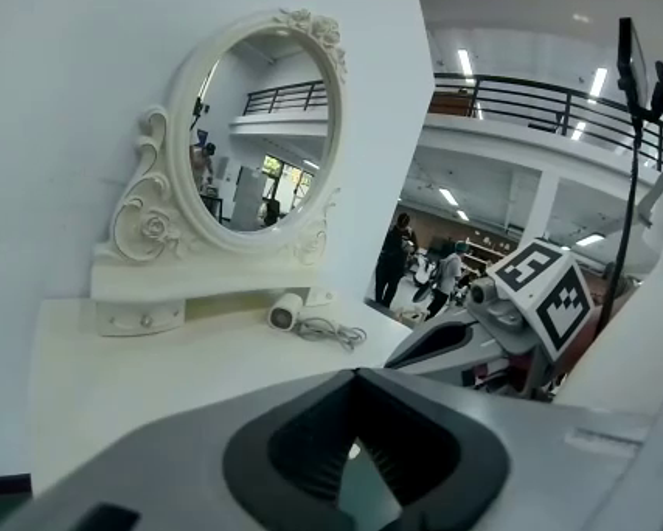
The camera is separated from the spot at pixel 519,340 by 0.153 metres.
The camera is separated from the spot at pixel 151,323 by 0.397 metres.
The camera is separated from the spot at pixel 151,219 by 0.426 metres.
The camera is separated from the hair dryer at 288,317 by 0.583 metres.
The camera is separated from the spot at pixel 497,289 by 0.187 metres.
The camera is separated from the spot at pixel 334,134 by 0.739 metres.
